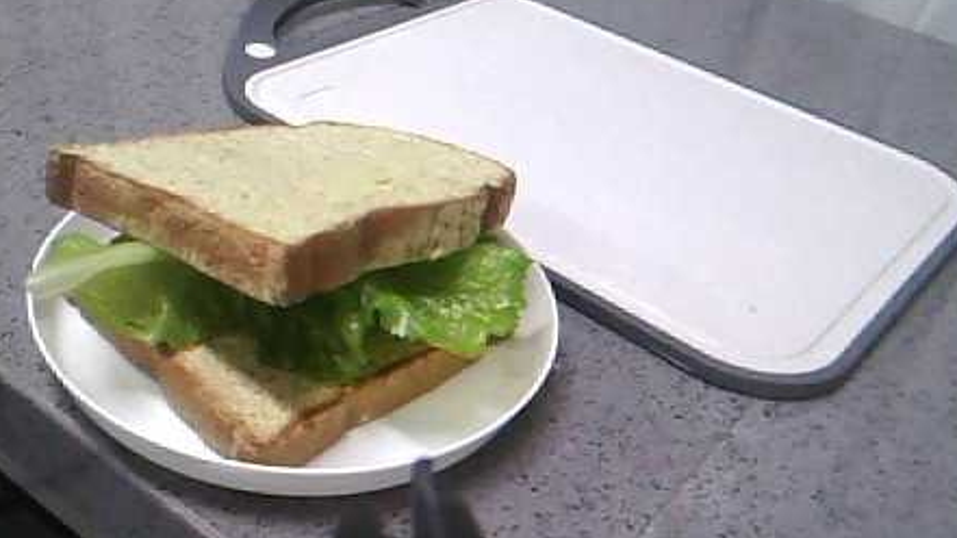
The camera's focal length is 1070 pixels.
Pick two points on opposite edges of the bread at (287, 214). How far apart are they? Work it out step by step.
Actual size ≈ 13.8 cm
Edges: (101, 220), (509, 208)
Apparent size = √((509 - 101)² + (220 - 208)²) = 408 px
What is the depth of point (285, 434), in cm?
31.7
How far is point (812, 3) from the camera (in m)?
0.746
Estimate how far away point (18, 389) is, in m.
0.350
